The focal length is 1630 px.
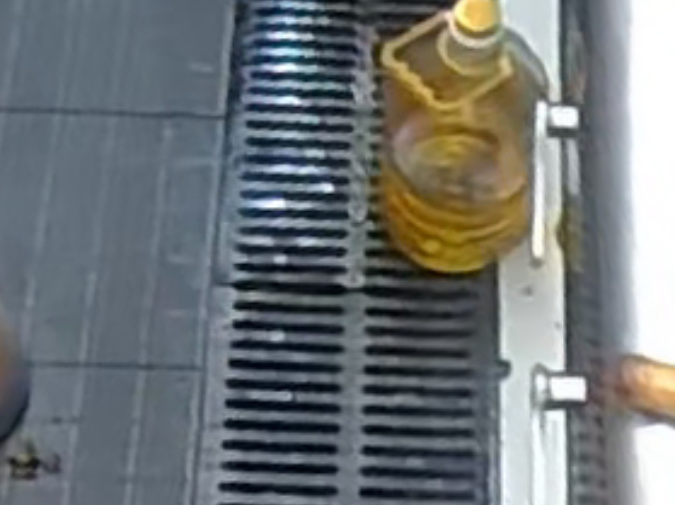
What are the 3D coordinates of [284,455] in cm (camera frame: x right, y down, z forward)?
(-5.3, 20.4, 163.2)

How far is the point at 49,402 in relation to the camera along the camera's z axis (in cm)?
164.1

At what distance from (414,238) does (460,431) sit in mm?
209

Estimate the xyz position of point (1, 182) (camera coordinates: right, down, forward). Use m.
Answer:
(-0.360, -0.075, 1.762)

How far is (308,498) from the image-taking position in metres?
1.613

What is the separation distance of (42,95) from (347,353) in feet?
1.536

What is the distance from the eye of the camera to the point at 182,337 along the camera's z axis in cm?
165.8

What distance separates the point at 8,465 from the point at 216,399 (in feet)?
0.705

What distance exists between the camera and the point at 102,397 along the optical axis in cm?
164.5

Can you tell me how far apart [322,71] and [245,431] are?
436mm

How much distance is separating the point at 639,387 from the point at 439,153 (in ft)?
3.206

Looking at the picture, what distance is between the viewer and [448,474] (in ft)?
5.292

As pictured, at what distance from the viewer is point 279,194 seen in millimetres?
1765

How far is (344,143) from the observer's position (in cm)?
178.4

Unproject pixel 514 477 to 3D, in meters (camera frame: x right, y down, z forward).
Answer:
(0.174, 0.222, 1.595)

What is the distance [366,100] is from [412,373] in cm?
32.5

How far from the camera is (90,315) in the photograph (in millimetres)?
1674

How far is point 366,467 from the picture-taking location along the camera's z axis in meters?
1.619
